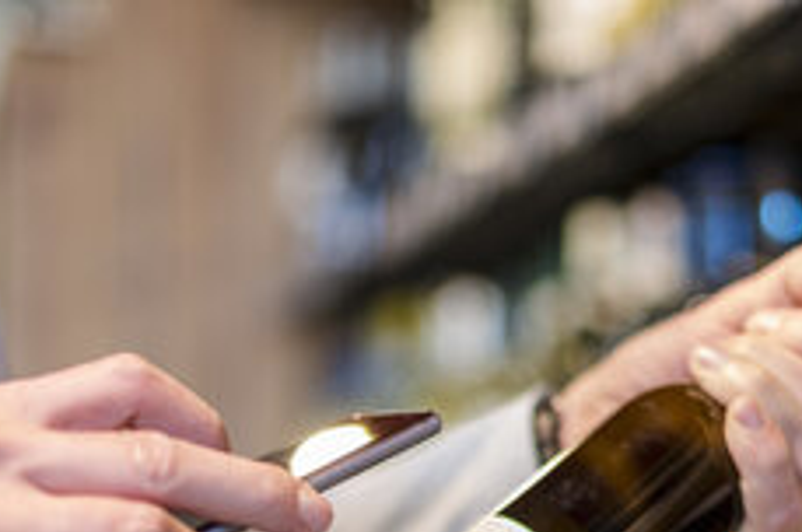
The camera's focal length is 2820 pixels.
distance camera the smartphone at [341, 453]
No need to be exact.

~866 mm.

